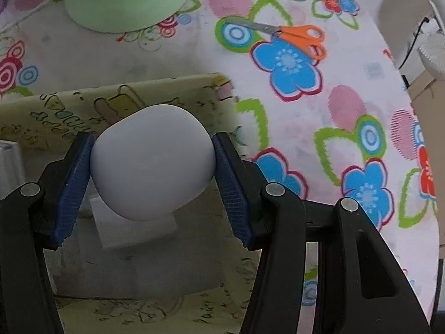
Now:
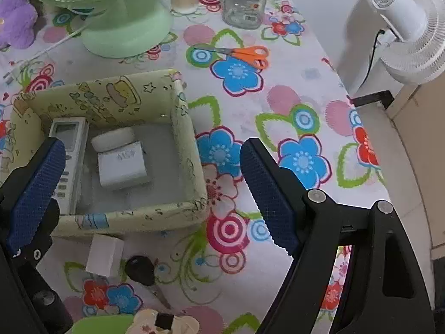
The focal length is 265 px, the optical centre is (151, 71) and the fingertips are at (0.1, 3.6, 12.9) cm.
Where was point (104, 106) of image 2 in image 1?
[91, 129]
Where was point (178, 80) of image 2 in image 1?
[230, 99]
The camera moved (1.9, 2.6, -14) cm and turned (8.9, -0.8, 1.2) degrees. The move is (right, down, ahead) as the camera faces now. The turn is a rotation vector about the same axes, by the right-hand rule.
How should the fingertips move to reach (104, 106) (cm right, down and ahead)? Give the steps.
Same point in image 1: (91, 129)
Lens distortion: small
Without the rotation = (91, 129) rotated by (-8.9, 0.8, -1.2) degrees = (94, 175)
Parallax in y = 175 - 106 = 69 px
Pixels from centre = 175 - 71 = 104 px
Depth = (focal length * move down - pixels from centre * move ahead) / parallax = (265 * 2.6 - 104 * (-14)) / 69 = (689 - (-1456)) / 69 = 2145 / 69 = 31.1 cm
Right of the camera ~ -5.7 cm
Down from the camera ~ 4.2 cm
Offset = (right, down, depth) - fingertips = (-5.7, 4.2, 31.1) - (0.1, 3.6, 12.9) = (-5.8, 0.6, 18.2) cm
If I closed now, would that point be between the fingertips? no
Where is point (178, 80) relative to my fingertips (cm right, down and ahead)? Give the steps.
Same point in image 1: (230, 99)
Lens distortion: small
Without the rotation = (230, 99) rotated by (-8.9, 0.8, -1.2) degrees = (237, 140)
Parallax in y = 140 - 80 = 60 px
Pixels from centre = 140 - 71 = 69 px
Depth = (focal length * move down - pixels from centre * move ahead) / parallax = (265 * 2.6 - 69 * (-14)) / 60 = (689 - (-966)) / 60 = 1655 / 60 = 27.6 cm
Right of the camera = (x - centre x) * depth / focal length = (178 - 151) * 27.6 / 265 = 2.8 cm
Down from the camera = (y - centre y) * depth / focal length = (80 - 71) * 27.6 / 265 = 0.9 cm
Offset = (right, down, depth) - fingertips = (2.8, 0.9, 27.6) - (0.1, 3.6, 12.9) = (2.7, -2.7, 14.7) cm
If I closed now, would that point be between the fingertips? no
